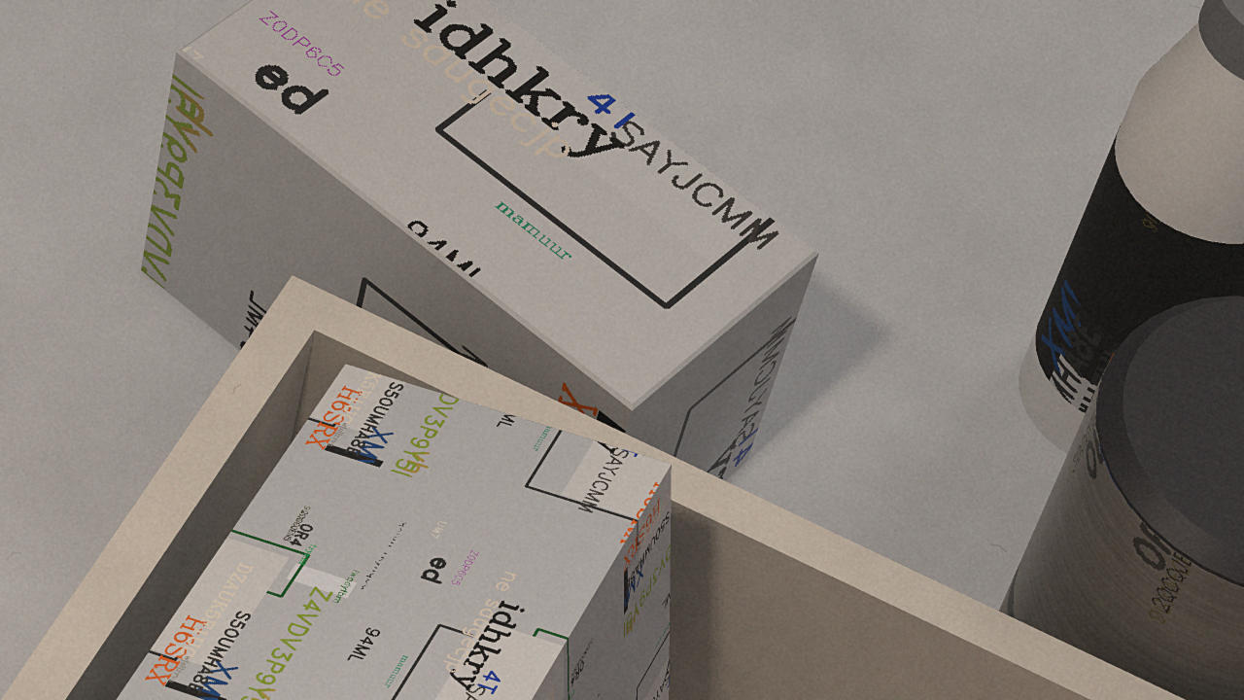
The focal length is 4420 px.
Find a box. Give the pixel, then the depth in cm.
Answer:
(472,213), 90.5 cm

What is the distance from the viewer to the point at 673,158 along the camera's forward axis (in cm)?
92.5

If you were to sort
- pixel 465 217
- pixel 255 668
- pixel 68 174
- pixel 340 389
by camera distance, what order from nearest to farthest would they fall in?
pixel 255 668
pixel 340 389
pixel 465 217
pixel 68 174

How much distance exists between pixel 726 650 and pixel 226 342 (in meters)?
0.145

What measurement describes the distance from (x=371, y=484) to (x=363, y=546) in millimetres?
16

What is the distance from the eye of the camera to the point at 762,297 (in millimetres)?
906

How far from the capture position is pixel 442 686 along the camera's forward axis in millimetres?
785

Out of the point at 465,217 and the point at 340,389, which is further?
the point at 465,217

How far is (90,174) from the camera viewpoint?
988mm

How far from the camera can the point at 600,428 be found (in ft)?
2.867

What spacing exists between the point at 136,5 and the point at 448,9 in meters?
0.113

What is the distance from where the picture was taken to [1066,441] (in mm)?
989

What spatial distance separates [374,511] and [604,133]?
0.456 ft

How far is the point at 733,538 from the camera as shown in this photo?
2.842 feet

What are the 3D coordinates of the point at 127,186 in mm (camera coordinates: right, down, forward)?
(-111, -37, 988)

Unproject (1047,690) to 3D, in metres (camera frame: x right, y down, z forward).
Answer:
(0.083, 0.066, 0.858)

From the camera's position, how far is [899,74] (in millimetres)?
1055

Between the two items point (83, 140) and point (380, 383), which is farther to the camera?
point (83, 140)
